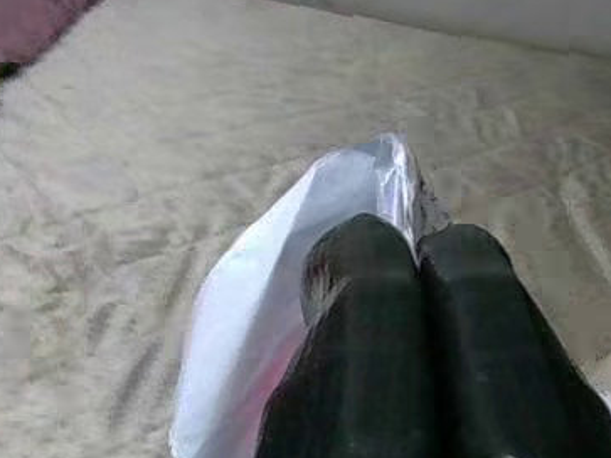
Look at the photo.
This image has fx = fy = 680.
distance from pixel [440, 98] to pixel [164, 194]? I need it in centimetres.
50.9 centimetres.

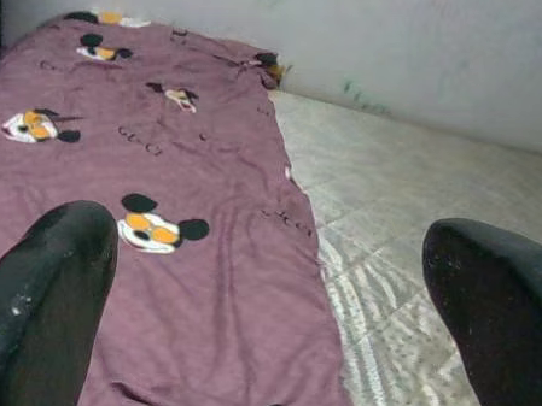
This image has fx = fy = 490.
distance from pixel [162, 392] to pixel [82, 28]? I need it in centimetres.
103.8 centimetres.

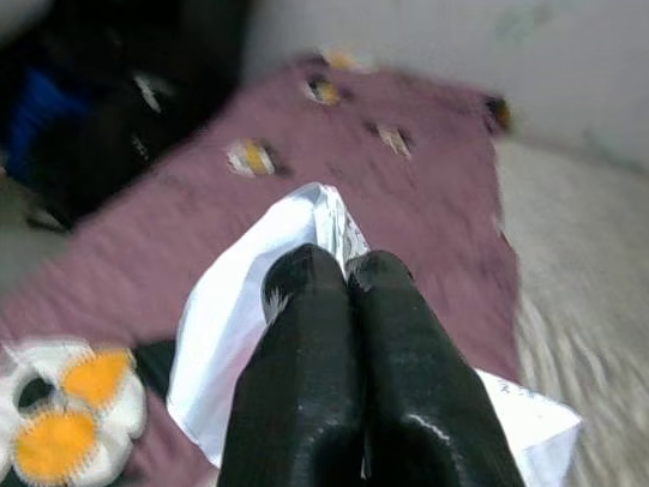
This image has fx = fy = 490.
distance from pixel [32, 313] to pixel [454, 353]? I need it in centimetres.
57.7 centimetres.

